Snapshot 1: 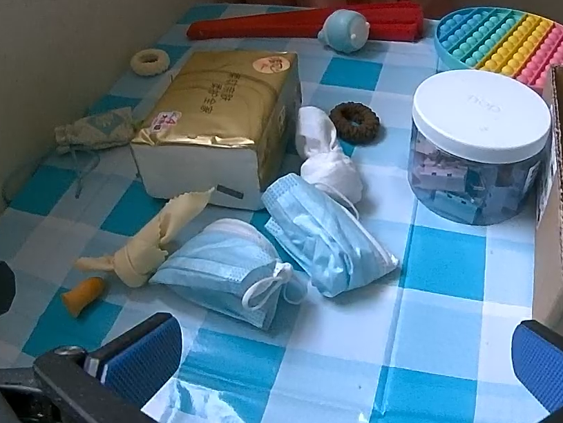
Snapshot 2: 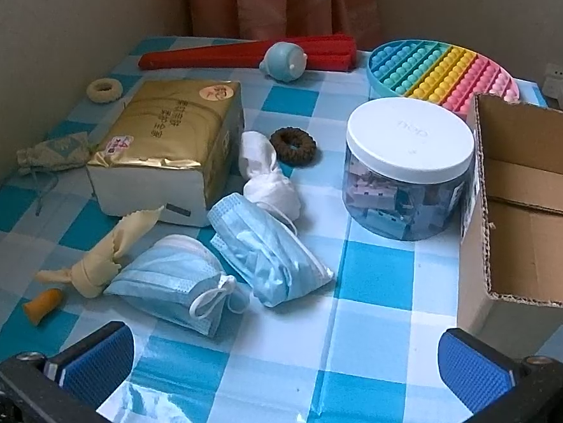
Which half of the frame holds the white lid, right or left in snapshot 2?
right

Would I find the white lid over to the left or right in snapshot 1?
right

